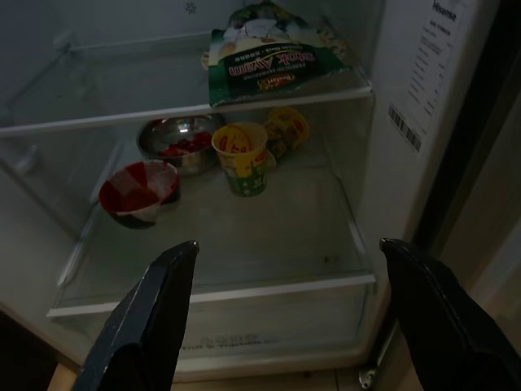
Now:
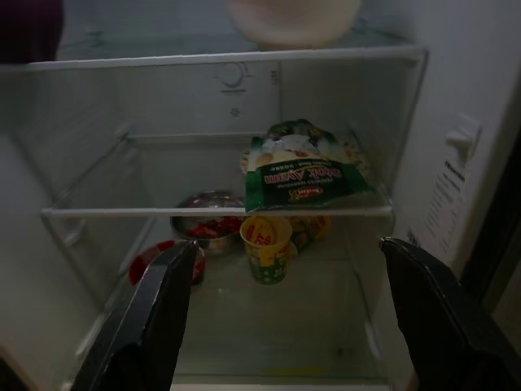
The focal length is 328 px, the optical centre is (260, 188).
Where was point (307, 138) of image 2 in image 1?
[274, 22]
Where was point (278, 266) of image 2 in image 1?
[256, 176]
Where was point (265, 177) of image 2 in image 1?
[230, 70]
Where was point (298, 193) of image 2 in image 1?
[267, 82]
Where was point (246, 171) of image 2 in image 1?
[207, 66]
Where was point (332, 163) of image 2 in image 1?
[304, 46]
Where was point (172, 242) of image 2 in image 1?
[141, 164]
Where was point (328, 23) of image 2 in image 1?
out of view
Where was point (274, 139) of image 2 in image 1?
[236, 27]
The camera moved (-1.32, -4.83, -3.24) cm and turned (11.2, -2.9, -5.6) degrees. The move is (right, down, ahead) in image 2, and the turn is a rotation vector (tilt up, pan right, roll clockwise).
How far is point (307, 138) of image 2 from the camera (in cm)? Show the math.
Same point in image 1: (274, 22)
Lens distortion: small
With the camera's turn undone = (274, 22) rotated by (-11.2, 2.9, 5.6) degrees = (301, 98)
Parallax in y = 98 - 138 = -40 px
Pixels from centre = 98 - 188 = -90 px
Depth = (focal length · move down - pixels from centre · move ahead) / parallax = (328 · (-4.83) - (-90) · (-3.24)) / (-40) = (-1584.24 - 291.6) / (-40) = -1875.84 / (-40) = 46.9 cm
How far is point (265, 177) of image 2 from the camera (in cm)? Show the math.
Same point in image 1: (230, 70)
Lens distortion: small
With the camera's turn undone = (230, 70) rotated by (-11.2, 2.9, 5.6) degrees = (256, 137)
Parallax in y = 137 - 177 = -40 px
Pixels from centre = 137 - 188 = -51 px
Depth = (focal length · move down - pixels from centre · move ahead) / parallax = (328 · (-4.83) - (-51) · (-3.24)) / (-40) = (-1584.24 - 165.24) / (-40) = -1749.48 / (-40) = 43.7 cm
